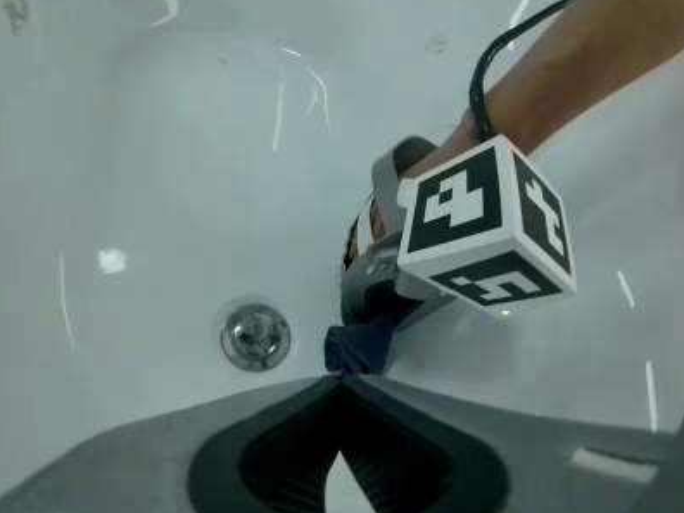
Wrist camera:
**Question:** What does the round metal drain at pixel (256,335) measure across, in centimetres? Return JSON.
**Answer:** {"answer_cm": 6.7}

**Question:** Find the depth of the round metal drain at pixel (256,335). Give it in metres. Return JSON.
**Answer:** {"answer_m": 0.247}

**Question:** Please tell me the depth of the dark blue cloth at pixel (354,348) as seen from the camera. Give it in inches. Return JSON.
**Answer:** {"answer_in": 8.6}

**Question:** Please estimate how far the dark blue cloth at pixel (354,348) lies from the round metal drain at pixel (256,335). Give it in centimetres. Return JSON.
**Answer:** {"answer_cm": 10.1}

